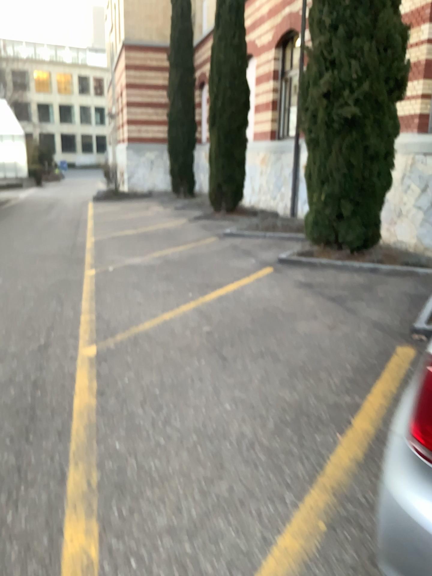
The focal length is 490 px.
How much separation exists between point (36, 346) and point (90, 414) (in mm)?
1412

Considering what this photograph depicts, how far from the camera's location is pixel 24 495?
2287 mm

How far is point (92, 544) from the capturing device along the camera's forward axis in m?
2.02

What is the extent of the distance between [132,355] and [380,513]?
2800mm

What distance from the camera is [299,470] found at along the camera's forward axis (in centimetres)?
245

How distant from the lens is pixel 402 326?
464 cm

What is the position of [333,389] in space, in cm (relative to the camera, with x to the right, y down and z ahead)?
(81, 74, 333)

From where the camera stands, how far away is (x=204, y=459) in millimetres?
2527

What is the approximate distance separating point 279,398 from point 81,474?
1.35m

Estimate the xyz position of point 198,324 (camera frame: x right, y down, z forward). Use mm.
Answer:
(-167, 413, 4730)

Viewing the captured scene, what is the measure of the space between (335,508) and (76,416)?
1616mm

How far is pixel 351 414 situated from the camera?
2.97 m

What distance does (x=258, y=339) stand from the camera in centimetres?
429

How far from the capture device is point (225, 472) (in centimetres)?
242

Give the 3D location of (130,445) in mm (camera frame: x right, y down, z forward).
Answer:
(-463, 897, 2656)

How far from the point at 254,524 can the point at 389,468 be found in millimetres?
936

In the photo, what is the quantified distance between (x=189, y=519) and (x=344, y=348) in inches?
93.1

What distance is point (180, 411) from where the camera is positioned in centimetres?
302
